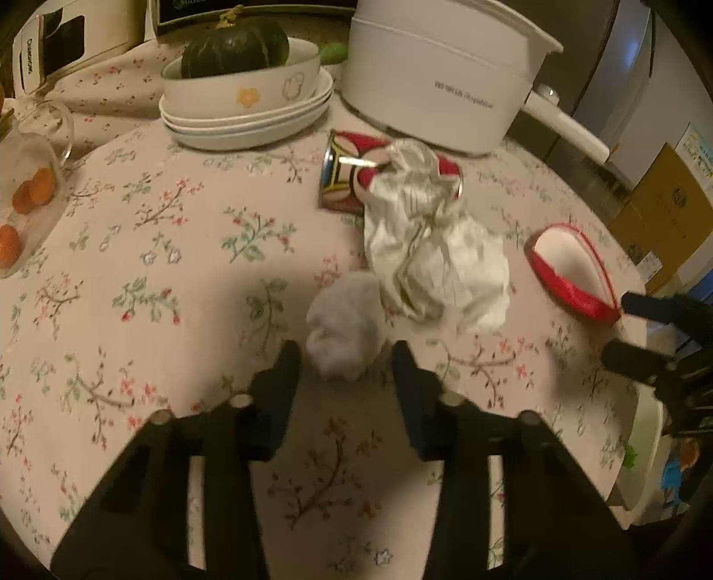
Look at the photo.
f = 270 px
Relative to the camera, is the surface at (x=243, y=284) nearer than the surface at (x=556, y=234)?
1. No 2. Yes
2
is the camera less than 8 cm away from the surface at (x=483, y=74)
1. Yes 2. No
2
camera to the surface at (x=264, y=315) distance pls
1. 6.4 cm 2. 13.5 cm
2
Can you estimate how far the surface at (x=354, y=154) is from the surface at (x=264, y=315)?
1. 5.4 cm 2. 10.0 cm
2
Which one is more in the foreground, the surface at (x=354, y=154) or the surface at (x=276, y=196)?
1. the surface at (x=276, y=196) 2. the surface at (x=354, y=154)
2
